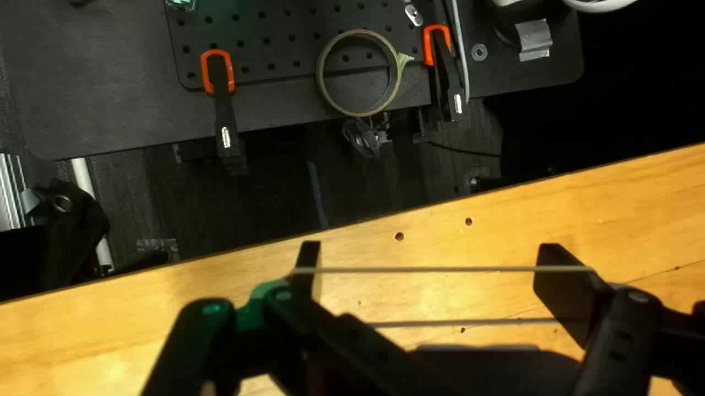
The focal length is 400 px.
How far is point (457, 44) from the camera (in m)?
0.461
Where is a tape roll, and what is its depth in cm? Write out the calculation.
Pixel: (397, 59)
Endpoints: (334, 107), (384, 37)
Apparent size = sqrt((384 - 334)^2 + (107 - 37)^2) = 86 px
Real size ≈ 9.3 cm
Depth = focal length * real size / apparent size = 400 * 9.3 / 86 = 43.3 cm
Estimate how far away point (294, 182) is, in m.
1.200
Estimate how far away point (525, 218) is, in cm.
45.5
